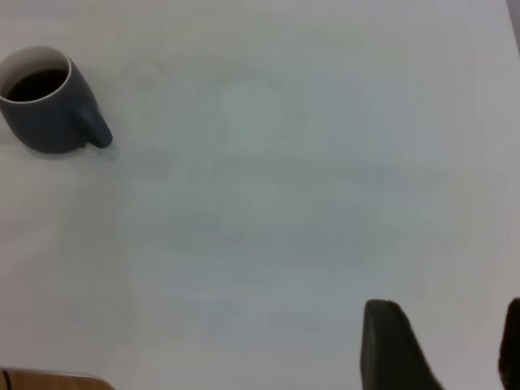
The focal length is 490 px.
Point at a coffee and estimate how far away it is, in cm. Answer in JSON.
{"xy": [42, 83], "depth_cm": 51.4}
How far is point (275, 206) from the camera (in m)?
0.517
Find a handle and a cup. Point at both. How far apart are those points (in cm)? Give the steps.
Handle: pixel (85, 113), depth ≈ 49.6 cm
Cup: pixel (49, 109), depth ≈ 46.8 cm
Offset in the image plane ≈ 2.4 cm
Depth offset = 49.6 - 46.8 = 2.8 cm
Straight-line distance = √(offset in the image plane² + depth offset²) = √(2.4² + 2.8²) = 3.7 cm
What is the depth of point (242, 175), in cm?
53.4
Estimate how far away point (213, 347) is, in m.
0.448
